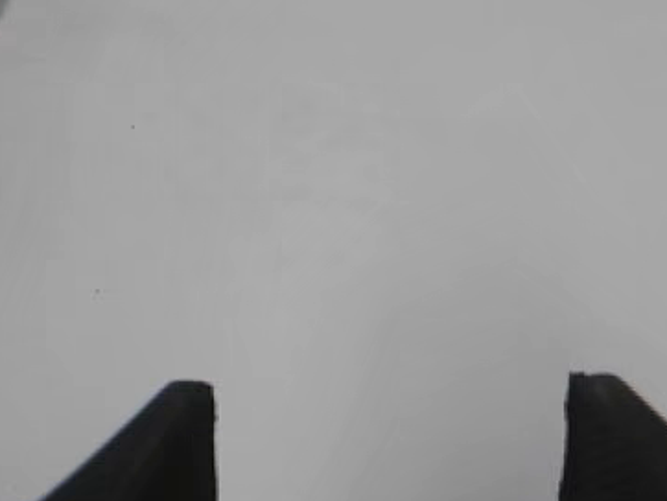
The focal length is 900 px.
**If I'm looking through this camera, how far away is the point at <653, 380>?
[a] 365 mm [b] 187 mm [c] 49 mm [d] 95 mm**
[a]

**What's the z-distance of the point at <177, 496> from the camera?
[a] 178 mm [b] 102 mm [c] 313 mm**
[b]

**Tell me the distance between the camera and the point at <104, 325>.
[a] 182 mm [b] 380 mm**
[b]

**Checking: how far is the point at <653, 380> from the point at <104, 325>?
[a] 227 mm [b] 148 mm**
[a]

